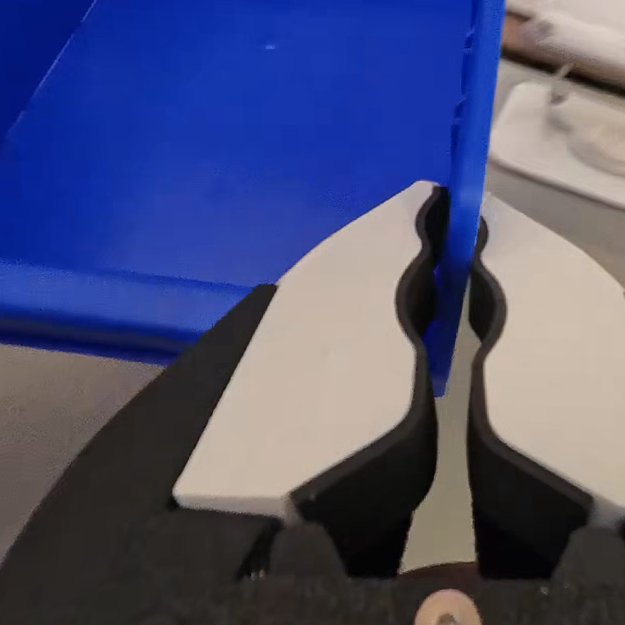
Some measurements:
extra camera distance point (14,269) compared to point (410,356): 7.9 centimeters
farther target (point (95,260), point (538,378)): point (95,260)
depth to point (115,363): 33.3 centimeters
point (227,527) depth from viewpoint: 6.9 centimeters
